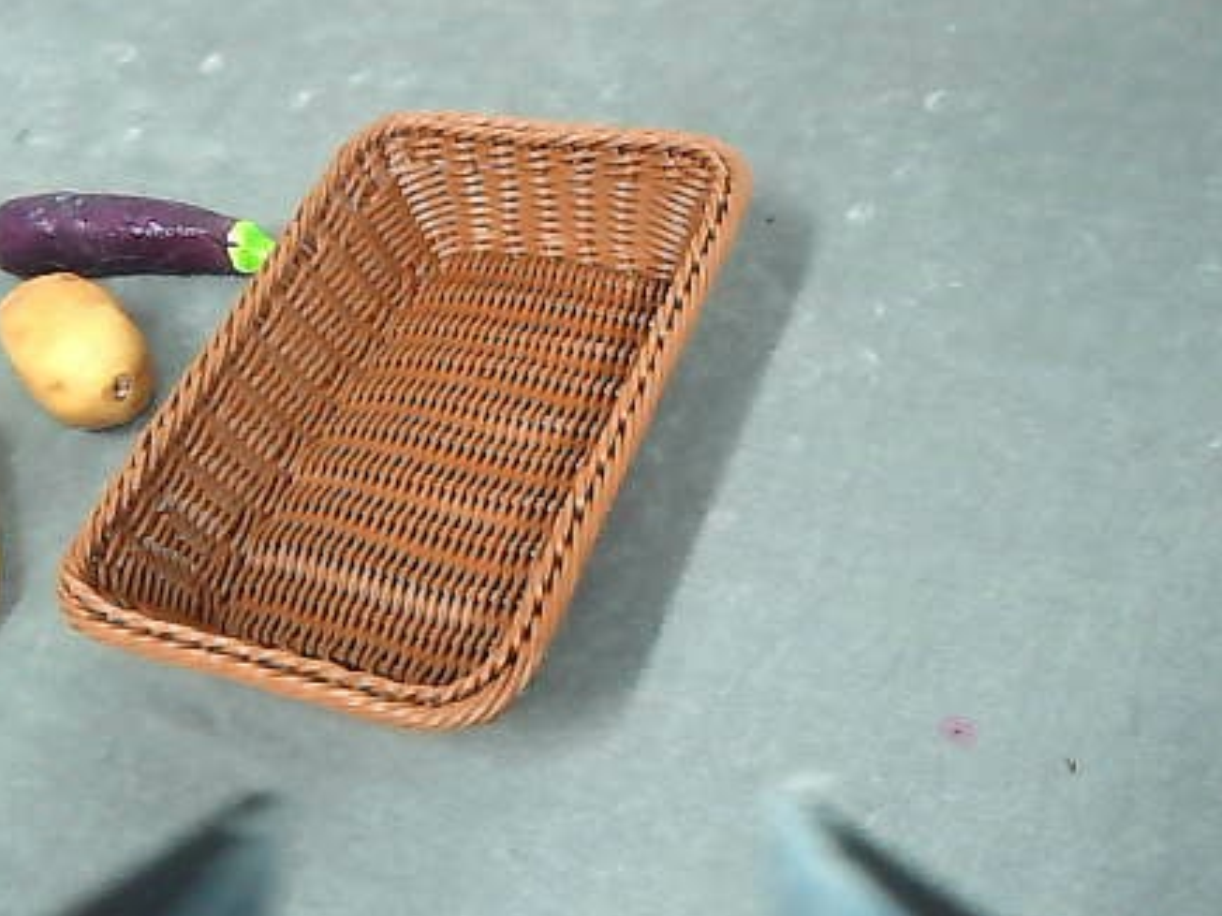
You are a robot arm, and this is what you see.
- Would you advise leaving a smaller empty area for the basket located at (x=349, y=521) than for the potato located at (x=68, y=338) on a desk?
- no
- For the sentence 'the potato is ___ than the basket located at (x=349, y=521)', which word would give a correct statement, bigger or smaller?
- smaller
